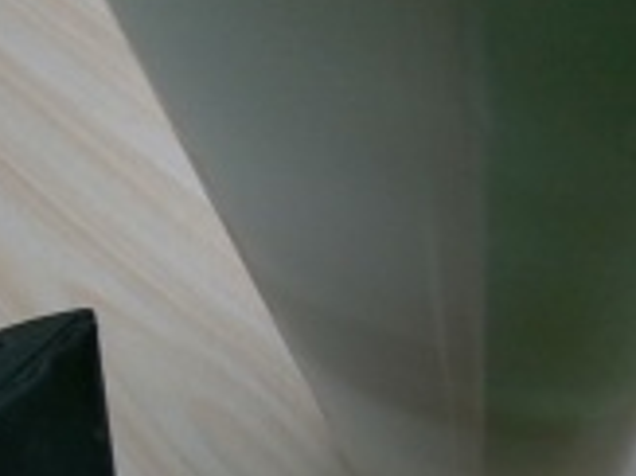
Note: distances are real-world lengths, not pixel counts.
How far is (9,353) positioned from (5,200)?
0.616 ft

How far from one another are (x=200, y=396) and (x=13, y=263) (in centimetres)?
7.1

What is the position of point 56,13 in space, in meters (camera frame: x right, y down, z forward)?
(-0.084, -0.074, 0.298)

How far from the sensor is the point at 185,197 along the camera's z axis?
250 mm

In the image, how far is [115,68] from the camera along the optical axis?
0.281 meters

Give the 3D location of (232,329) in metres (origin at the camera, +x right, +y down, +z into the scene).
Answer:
(-0.021, 0.024, 0.225)

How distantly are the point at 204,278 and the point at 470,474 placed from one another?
0.110 metres

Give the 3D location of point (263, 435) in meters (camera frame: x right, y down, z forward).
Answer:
(-0.013, 0.048, 0.208)

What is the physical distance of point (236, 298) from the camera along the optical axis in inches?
9.04

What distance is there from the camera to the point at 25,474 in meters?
0.078

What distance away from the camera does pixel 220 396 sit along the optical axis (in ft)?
0.708

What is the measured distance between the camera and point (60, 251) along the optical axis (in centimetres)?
24.7

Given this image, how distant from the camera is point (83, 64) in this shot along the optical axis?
28.4cm

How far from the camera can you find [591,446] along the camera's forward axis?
14.0cm

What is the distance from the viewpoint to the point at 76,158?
264mm
